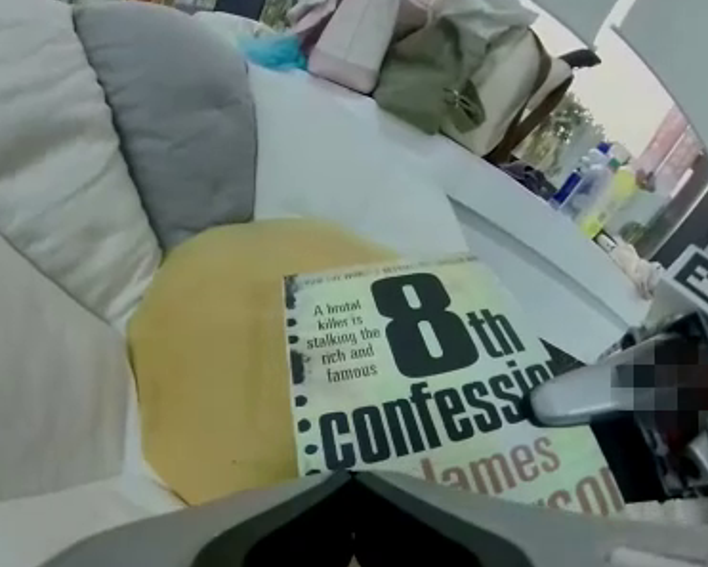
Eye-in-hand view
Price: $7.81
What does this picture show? A gripper's-eye view of a paperback book lying on a flat yellow piece on a white surface, with cushions, bags and bottles around it.
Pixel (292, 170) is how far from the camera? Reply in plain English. Seen from the camera, pixel (292, 170) lies at a depth of 389 mm.
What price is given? $7.81
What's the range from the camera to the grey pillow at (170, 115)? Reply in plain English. The camera is separated from the grey pillow at (170, 115) by 258 mm.
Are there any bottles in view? Yes, there are.
